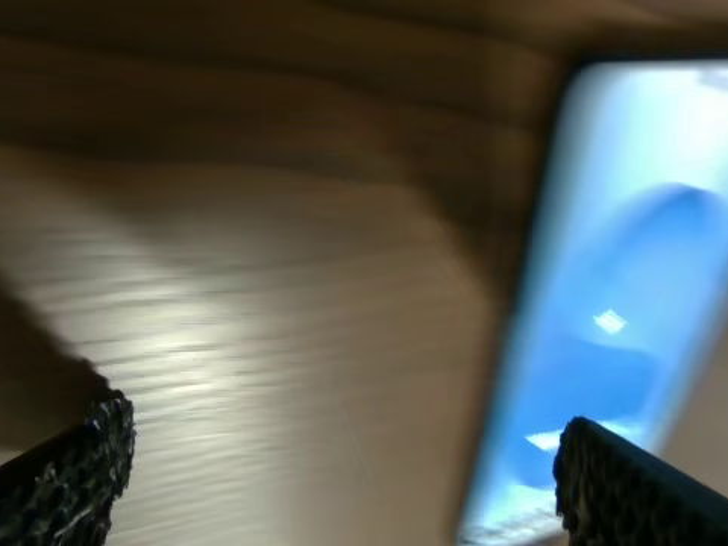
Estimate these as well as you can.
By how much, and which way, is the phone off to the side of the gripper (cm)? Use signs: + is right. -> +7
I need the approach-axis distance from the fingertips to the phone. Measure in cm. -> 3
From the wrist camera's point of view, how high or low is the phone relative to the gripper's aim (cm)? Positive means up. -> +5
